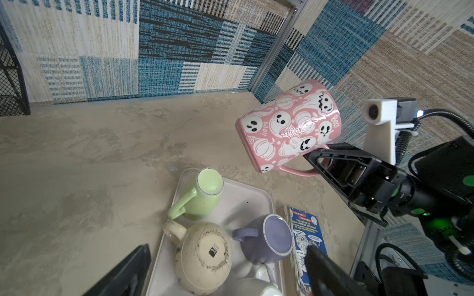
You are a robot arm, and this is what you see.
Question: To open up the sideways distance to the pink mug seen at 292,125, should the arm shift left or right as seen by the wrist camera?
Answer: Left

Question: For the pink mug seen at 292,125 and the purple mug seen at 265,237 to be equally far from the camera by moving only the purple mug seen at 265,237, should the purple mug seen at 265,237 go toward the camera or away from the camera?
Answer: Toward the camera

Question: Which one, the pink mug seen at 292,125 or the green mug seen at 196,204, is not the leftmost of the two?
Answer: The pink mug

Question: In a depth visualization where nearer surfaces are drawn brighter, which would appear brighter, the green mug seen at 196,204 or the pink mug seen at 292,125?
Answer: The pink mug

